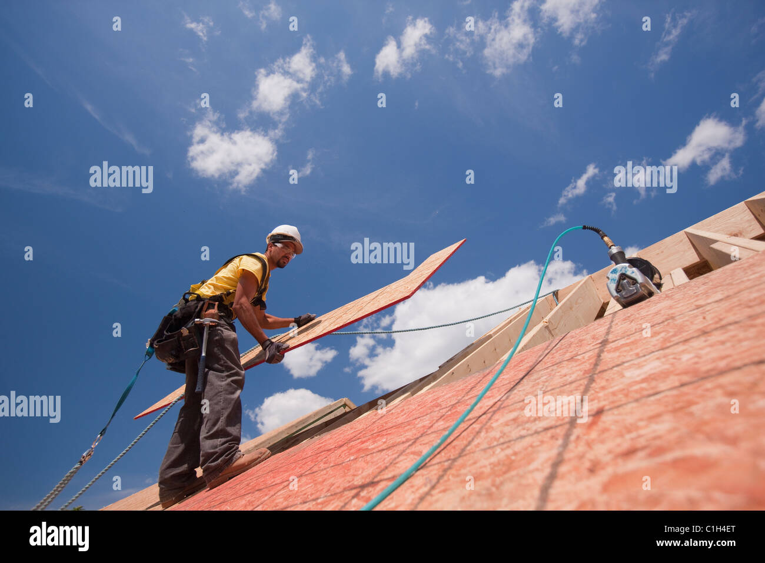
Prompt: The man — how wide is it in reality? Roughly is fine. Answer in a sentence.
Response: My estimate is 0.5 m.

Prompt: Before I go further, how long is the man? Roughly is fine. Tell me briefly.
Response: around 1.5 m

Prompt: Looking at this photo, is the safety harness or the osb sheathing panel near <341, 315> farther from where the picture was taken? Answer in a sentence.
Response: I'd go with the osb sheathing panel.

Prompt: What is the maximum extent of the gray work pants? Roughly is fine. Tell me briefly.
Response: Roughly 0.9 m at its longest.

